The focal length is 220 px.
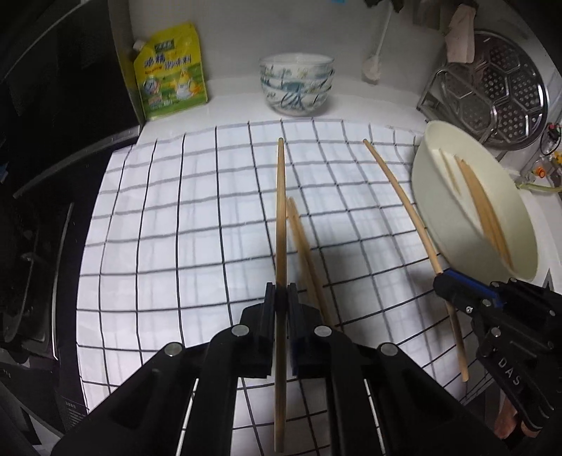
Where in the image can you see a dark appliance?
(53, 123)

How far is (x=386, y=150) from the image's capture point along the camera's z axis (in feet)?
0.99

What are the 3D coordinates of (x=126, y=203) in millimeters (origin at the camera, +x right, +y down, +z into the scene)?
(-193, -40, 217)

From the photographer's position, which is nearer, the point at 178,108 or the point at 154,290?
the point at 154,290

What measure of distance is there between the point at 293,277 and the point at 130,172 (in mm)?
256

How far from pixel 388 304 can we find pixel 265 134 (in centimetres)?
26.4

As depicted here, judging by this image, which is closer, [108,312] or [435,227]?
[108,312]

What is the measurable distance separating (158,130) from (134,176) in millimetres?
121

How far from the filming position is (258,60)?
12.23 inches

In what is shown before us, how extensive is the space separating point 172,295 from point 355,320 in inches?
6.86

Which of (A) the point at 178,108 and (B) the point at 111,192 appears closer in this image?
(B) the point at 111,192

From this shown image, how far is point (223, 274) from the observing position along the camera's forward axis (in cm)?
19.4

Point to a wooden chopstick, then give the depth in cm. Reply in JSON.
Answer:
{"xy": [281, 210], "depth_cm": 15.5}

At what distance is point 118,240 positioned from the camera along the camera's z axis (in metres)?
0.19

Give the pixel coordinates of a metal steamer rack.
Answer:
(506, 88)

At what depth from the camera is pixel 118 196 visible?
0.22 metres

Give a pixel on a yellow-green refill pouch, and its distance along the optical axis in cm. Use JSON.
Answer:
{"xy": [172, 74], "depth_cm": 26.7}

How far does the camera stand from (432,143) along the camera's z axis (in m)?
0.28

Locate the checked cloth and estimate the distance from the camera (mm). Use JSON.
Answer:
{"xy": [169, 228], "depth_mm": 210}

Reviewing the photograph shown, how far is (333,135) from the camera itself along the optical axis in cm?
29.1

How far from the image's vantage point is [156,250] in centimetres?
19.7

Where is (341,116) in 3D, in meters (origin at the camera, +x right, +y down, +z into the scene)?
(0.113, -0.220, 0.344)
